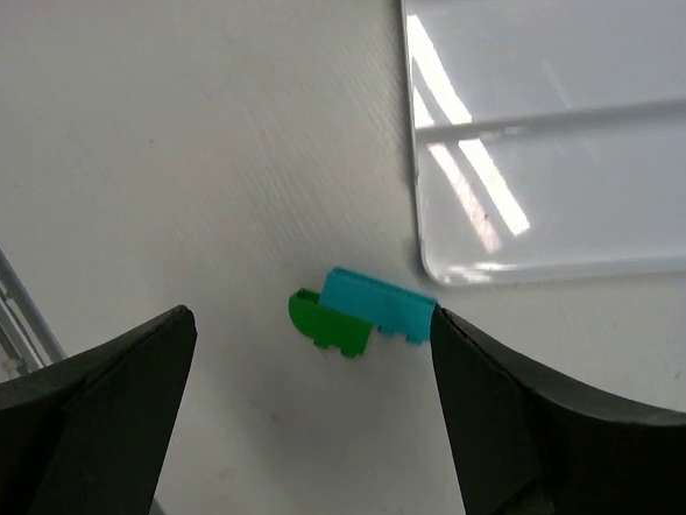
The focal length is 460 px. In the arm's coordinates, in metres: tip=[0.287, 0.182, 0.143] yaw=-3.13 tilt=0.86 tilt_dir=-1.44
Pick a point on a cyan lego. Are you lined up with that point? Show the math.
Cyan lego: pixel (380, 303)
Spot straight below the gripper: (343, 292)
Offset right in the picture ≈ 0.019 m
Offset up in the picture ≈ -0.006 m
Picture right, in the arm's axes = (cos(yaw), sin(yaw)) = (cos(-3.13), sin(-3.13)) = (-1.000, -0.012)
Picture up, in the arm's axes = (-sin(yaw), cos(yaw)) = (0.012, -1.000)
Move = offset right × picture right + offset up × picture up = 0.019 × (-1.000, -0.012) + (-0.006) × (0.012, -1.000) = (-0.019, 0.006) m
New position = tip + move = (0.287, 0.182) + (-0.019, 0.006) = (0.268, 0.188) m
Distance to move = √((-0.019)² + 0.006²) = 0.01992 m
Lined up (within 0.02 m)? 0.01992 < 0.02, so yes
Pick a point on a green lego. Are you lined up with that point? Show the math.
Green lego: pixel (330, 322)
Spot straight below the gripper: (343, 292)
Offset right in the picture ≈ -0.007 m
Offset up in the picture ≈ -0.017 m
Picture right, in the arm's axes = (cos(yaw), sin(yaw)) = (cos(-3.13), sin(-3.13)) = (-1.000, -0.012)
Picture up, in the arm's axes = (-sin(yaw), cos(yaw)) = (0.012, -1.000)
Move = offset right × picture right + offset up × picture up = -0.007 × (-1.000, -0.012) + (-0.017) × (0.012, -1.000) = (0.007, 0.017) m
New position = tip + move = (0.287, 0.182) + (0.007, 0.017) = (0.294, 0.199) m
Distance to move = √(0.007² + 0.017²) = 0.018 m
Lined up (within 0.02 m)? 0.018 < 0.02, so yes
